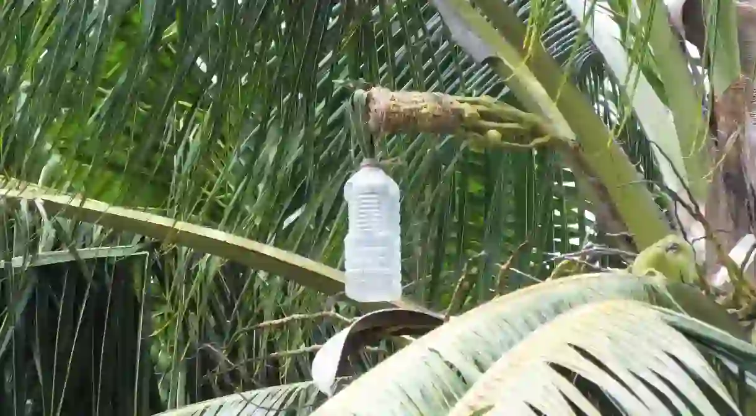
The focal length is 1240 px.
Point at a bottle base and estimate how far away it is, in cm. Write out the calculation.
Pixel: (373, 293)
Opposite edges: (344, 291), (401, 294)
Apparent size = sqrt((401 - 344)^2 + (294 - 291)^2) = 57 px
Real size ≈ 11.3 cm
Distance = focal length * real size / apparent size = 1240 * 11.3 / 57 = 245.8 cm
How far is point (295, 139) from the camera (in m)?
2.71
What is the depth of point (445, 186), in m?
3.05
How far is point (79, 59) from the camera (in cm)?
240.4
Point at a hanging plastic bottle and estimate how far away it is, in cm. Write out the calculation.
Pixel: (373, 236)
Opposite edges: (371, 160), (374, 301)
Apparent size = sqrt((374 - 371)^2 + (301 - 160)^2) = 141 px
Real size ≈ 28.5 cm
Distance = focal length * real size / apparent size = 1240 * 28.5 / 141 = 250.6 cm
